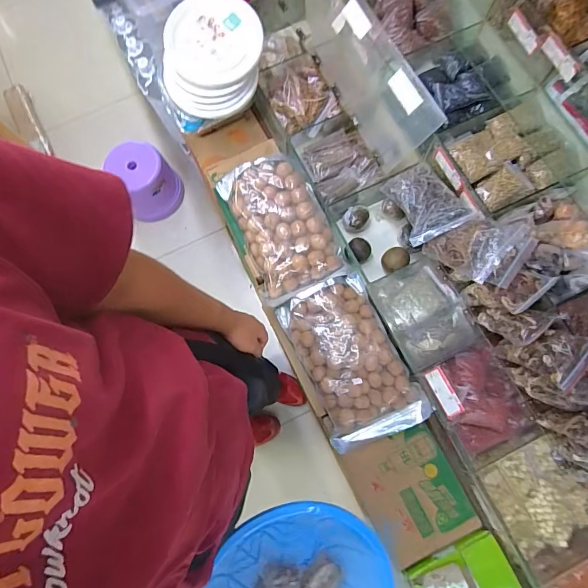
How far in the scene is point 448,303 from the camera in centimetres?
81.0

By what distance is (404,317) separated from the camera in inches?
31.94

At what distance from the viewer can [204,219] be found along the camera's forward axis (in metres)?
1.604

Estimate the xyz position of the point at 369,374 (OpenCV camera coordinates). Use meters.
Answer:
(0.150, 0.160, 0.797)

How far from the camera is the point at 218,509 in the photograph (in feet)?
1.605

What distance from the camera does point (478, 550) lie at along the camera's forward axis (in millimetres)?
741

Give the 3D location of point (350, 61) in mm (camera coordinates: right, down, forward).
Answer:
(134, -545, 939)

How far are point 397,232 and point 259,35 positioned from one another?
1.746ft

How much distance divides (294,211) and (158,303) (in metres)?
0.433

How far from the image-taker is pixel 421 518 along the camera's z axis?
76.1 centimetres

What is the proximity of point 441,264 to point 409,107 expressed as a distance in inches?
12.93

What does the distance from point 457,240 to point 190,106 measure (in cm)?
66.1

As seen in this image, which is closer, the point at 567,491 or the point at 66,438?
the point at 66,438

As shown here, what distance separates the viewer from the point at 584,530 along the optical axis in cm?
74.0

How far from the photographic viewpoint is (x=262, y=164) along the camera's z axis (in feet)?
2.887

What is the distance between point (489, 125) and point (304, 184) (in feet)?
1.312

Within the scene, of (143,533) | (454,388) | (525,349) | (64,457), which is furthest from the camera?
(454,388)

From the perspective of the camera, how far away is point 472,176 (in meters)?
0.792

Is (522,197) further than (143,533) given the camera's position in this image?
Yes

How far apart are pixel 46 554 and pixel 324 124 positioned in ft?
3.101

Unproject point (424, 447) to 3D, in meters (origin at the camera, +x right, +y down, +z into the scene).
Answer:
(0.261, 0.305, 0.797)

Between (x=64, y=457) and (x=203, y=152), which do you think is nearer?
(x=64, y=457)

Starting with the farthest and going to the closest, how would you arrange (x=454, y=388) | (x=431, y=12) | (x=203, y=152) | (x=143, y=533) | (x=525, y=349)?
(x=203, y=152)
(x=431, y=12)
(x=454, y=388)
(x=525, y=349)
(x=143, y=533)
